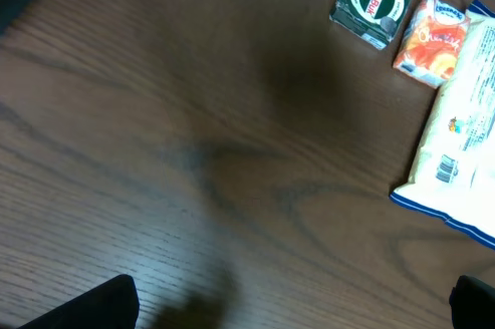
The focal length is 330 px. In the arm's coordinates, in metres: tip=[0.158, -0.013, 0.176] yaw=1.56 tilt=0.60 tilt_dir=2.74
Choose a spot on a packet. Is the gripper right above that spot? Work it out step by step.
Packet: at (437, 29)
Going straight down, the gripper lands at: (234, 239)
Gap right in the image ~ 0.179 m
Gap up in the image ~ 0.194 m
Image right, in the arm's axes = (cos(yaw), sin(yaw)) = (cos(1.56), sin(1.56)) = (0.011, 1.000)
Image up, in the arm's axes = (-sin(yaw), cos(yaw)) = (-1.000, 0.011)
Move = gap right * image right + gap up * image up = 0.179 * (0.011, 1.000) + 0.194 * (-1.000, 0.011) = (-0.192, 0.181) m
Goal = tip + move = (0.158, -0.013) + (-0.192, 0.181) = (-0.034, 0.168) m
Distance to move = sqrt((-0.192)**2 + 0.181**2) = 0.264 m
Lined up (within 0.02 m)? 0.264 >= 0.02, so no
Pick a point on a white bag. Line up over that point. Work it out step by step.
White bag: at (480, 169)
Going straight down, the gripper lands at: (234, 239)
Gap right in the image ~ 0.216 m
Gap up in the image ~ 0.063 m
Image right, in the arm's axes = (cos(yaw), sin(yaw)) = (cos(1.56), sin(1.56)) = (0.011, 1.000)
Image up, in the arm's axes = (-sin(yaw), cos(yaw)) = (-1.000, 0.011)
Move = gap right * image right + gap up * image up = 0.216 * (0.011, 1.000) + 0.063 * (-1.000, 0.011) = (-0.061, 0.217) m
Goal = tip + move = (0.158, -0.013) + (-0.061, 0.217) = (0.097, 0.204) m
Distance to move = sqrt((-0.061)**2 + 0.217**2) = 0.225 m
Lined up to begin with (within 0.02 m)? 0.225 >= 0.02, so no
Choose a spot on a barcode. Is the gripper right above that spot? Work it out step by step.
Barcode: at (446, 171)
Going straight down, the gripper lands at: (234, 239)
Gap right in the image ~ 0.185 m
Gap up in the image ~ 0.062 m
Image right, in the arm's axes = (cos(yaw), sin(yaw)) = (cos(1.56), sin(1.56)) = (0.011, 1.000)
Image up, in the arm's axes = (-sin(yaw), cos(yaw)) = (-1.000, 0.011)
Move = gap right * image right + gap up * image up = 0.185 * (0.011, 1.000) + 0.062 * (-1.000, 0.011) = (-0.060, 0.186) m
Goal = tip + move = (0.158, -0.013) + (-0.060, 0.186) = (0.098, 0.173) m
Distance to move = sqrt((-0.060)**2 + 0.186**2) = 0.195 m
Lined up (within 0.02 m)? 0.195 >= 0.02, so no
